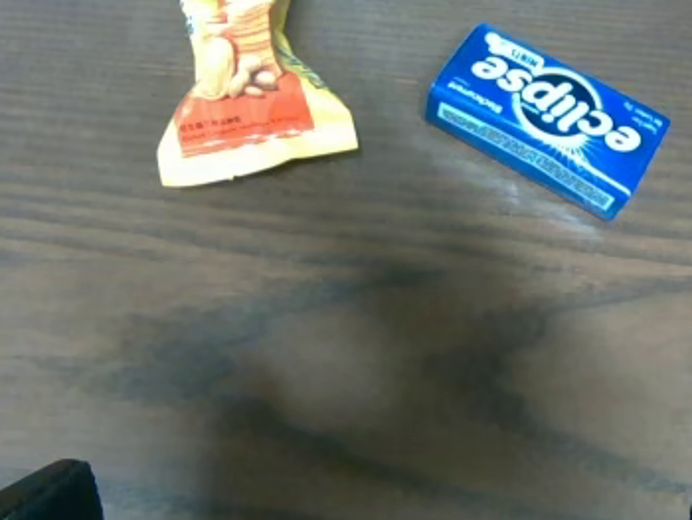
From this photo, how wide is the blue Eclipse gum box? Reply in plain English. roughly 39 mm
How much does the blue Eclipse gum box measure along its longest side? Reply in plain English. Around 75 mm long.
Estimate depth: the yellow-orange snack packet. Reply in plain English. Around 210 mm.
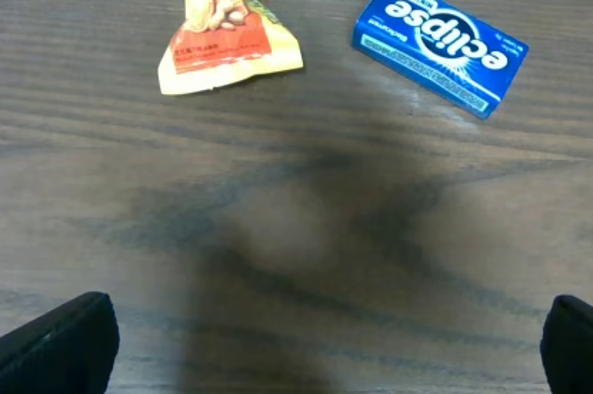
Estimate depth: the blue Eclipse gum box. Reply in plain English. Around 215 mm.
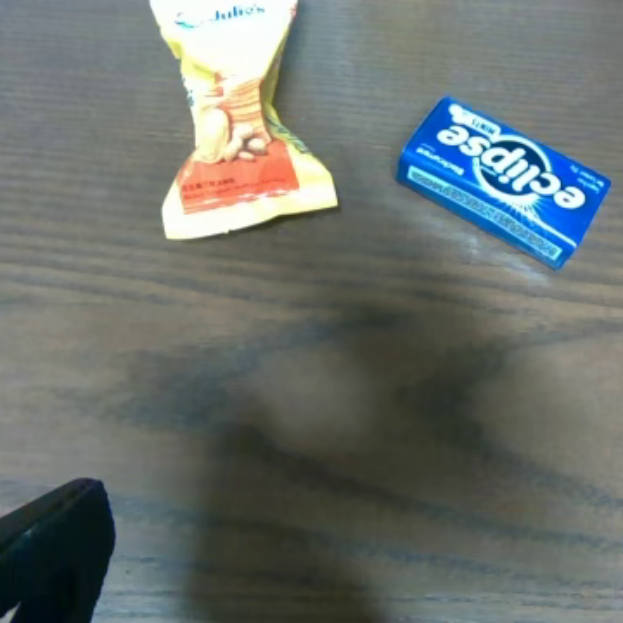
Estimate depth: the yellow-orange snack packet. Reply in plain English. Around 210 mm.
